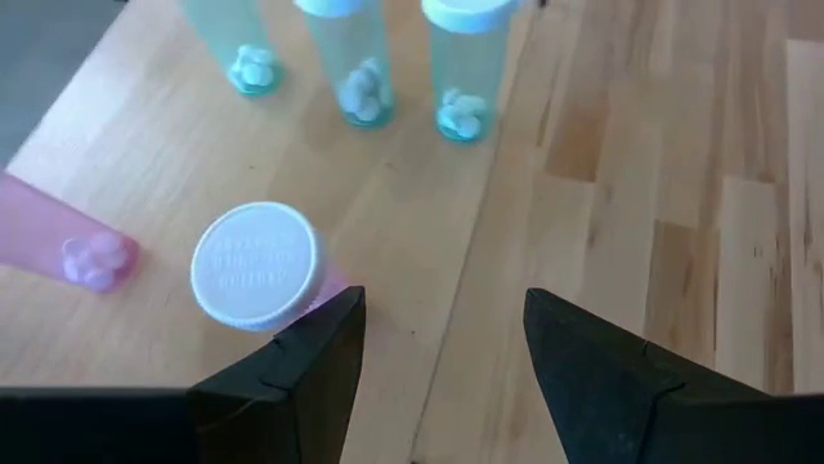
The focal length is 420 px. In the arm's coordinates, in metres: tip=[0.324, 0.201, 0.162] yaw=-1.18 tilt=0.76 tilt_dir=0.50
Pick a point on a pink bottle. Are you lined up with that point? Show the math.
Pink bottle: at (58, 245)
Where the gripper would land if lowered straight down: (455, 328)
Error right in the picture ≈ -0.120 m
Error up in the picture ≈ 0.021 m
Picture right, in the arm's axes = (cos(yaw), sin(yaw)) = (cos(-1.18), sin(-1.18)) = (0.381, -0.925)
Picture up, in the arm's axes = (-sin(yaw), cos(yaw)) = (0.925, 0.381)
Move = error right × picture right + error up × picture up = -0.120 × (0.381, -0.925) + 0.021 × (0.925, 0.381) = (-0.026, 0.119) m
New position = tip + move = (0.324, 0.201) + (-0.026, 0.119) = (0.298, 0.320) m
Distance to move = √((-0.026)² + 0.119²) = 0.122 m
Lined up (within 0.02 m)? 0.122 ≥ 0.02, so no
